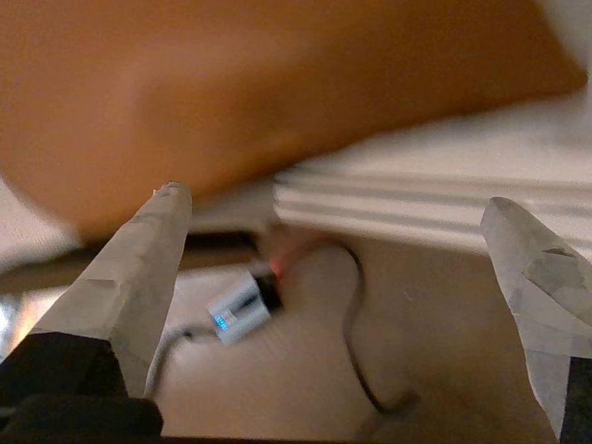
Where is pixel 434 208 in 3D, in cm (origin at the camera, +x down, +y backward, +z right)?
(-2.1, -64.0, 21.2)

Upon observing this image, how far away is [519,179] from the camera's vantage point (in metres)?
0.561

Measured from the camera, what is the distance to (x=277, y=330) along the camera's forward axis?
3.172ft

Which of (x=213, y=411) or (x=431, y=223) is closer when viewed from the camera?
(x=431, y=223)

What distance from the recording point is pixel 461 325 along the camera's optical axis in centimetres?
67.5

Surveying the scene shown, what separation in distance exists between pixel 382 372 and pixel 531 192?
1.367ft

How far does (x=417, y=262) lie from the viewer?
72.4 centimetres

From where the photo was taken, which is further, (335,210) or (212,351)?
(212,351)

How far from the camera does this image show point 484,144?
588 mm

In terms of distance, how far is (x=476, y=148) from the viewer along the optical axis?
0.595 metres

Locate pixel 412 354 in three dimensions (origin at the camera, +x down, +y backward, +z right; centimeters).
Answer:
(23.3, -73.3, 20.4)

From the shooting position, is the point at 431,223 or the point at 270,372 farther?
the point at 270,372

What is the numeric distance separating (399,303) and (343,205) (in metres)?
0.202

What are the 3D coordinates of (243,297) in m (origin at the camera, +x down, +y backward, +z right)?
(0.184, -1.023, -0.129)

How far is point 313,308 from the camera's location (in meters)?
0.890

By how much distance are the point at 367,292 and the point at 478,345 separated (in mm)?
214

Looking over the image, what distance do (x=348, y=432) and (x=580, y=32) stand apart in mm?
766

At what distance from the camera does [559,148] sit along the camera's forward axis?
527 millimetres

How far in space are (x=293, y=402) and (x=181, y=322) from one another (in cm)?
47.0

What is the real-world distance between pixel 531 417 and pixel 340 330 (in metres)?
0.353

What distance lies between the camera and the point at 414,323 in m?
0.731
